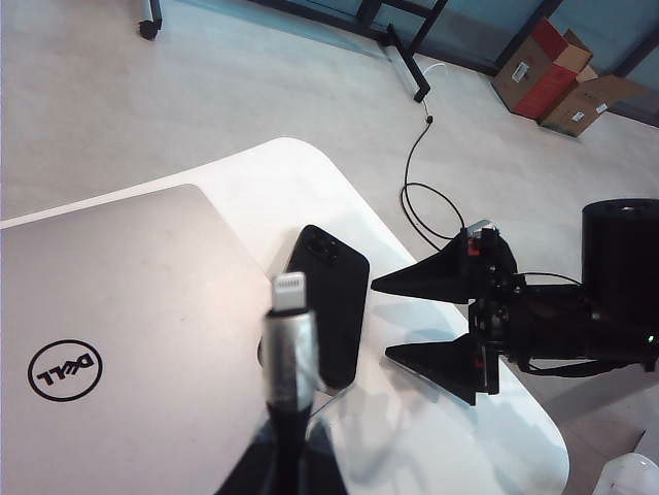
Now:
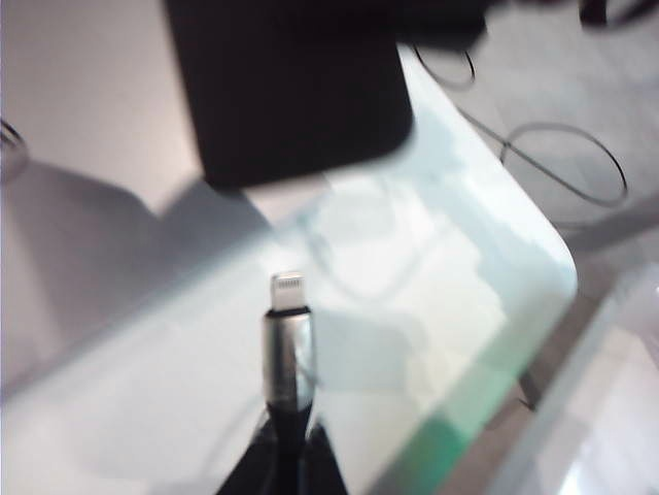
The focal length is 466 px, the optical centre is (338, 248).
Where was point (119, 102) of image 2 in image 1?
[179, 323]
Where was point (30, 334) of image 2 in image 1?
out of view
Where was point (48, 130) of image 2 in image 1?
[124, 352]
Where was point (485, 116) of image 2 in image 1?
hidden
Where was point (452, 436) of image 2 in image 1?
out of view
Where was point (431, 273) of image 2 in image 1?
[434, 461]
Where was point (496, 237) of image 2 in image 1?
[491, 421]
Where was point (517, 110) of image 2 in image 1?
hidden
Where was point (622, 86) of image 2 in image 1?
hidden
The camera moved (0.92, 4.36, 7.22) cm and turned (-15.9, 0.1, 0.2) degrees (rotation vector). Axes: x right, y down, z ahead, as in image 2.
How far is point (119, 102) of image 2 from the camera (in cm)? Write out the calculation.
Match in image 1: (179, 323)
Lens distortion: small
Without the rotation = (179, 323) rotated by (15.9, -0.1, -0.2) degrees = (179, 193)
Shift in y = 193 − 102 = 91 px
Pixels from centre = 193 − 248 = -55 px
Depth = (focal length × move down − pixels from centre × move ahead) ÷ shift = (466 × 4.36 − (-55) × 7.22) ÷ 91 = (2031.76 − (-397.1)) ÷ 91 = 2428.86 ÷ 91 = 26.7 cm
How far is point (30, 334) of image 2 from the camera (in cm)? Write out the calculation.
Match in image 1: out of view, so can't triangulate
Estimated depth ≈ 20.8 cm
